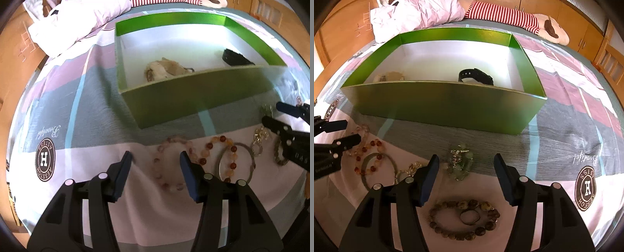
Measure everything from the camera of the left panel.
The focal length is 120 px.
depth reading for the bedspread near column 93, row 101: 6.6in
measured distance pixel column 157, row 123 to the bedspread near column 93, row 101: 4.3in
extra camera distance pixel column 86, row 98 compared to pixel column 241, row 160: 2.4in
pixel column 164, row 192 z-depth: 4.3in
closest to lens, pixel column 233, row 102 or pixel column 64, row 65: pixel column 233, row 102
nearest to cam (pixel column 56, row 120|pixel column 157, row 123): pixel column 157, row 123
